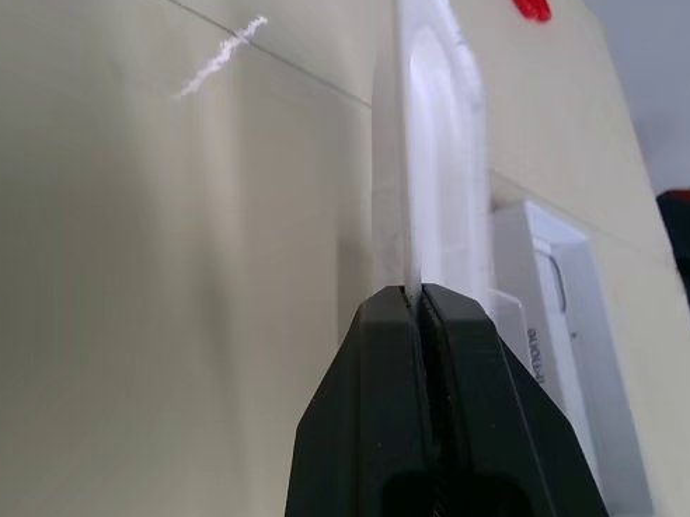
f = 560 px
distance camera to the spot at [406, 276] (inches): 4.0
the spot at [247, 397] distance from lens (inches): 7.1
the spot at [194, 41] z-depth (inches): 8.2
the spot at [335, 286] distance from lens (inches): 8.8
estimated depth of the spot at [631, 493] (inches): 12.4
